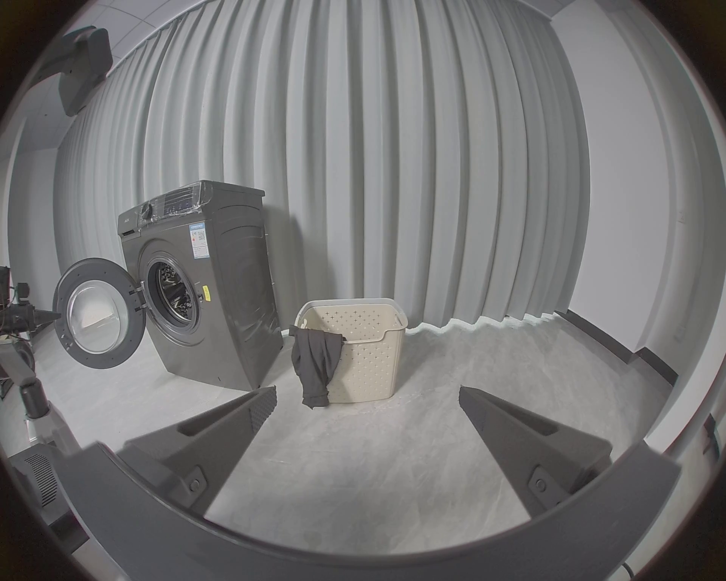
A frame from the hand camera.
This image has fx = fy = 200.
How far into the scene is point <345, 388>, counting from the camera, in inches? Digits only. 27.0
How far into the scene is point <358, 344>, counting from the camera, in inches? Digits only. 24.2
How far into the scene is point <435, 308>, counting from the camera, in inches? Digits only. 46.9
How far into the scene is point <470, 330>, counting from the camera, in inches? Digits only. 47.5
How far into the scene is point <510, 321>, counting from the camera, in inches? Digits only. 49.6
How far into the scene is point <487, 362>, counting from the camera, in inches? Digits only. 35.5
